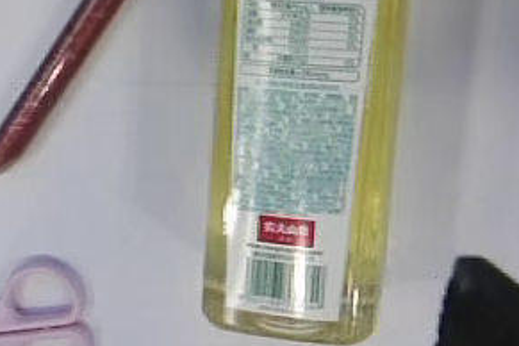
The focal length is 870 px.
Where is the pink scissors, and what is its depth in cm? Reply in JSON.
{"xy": [16, 330], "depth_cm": 36.6}
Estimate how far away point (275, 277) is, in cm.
27.8
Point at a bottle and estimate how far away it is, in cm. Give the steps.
Location: (313, 29)
Edges: (224, 20), (403, 33)
Size in the image = √((403 - 224)² + (33 - 20)²) = 179 px
Real size ≈ 5.8 cm
Distance from the camera = focal length × real size / size in the image = 870 × 5.8 / 179 = 28.2 cm
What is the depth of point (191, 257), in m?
0.349
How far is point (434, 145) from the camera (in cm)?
32.5
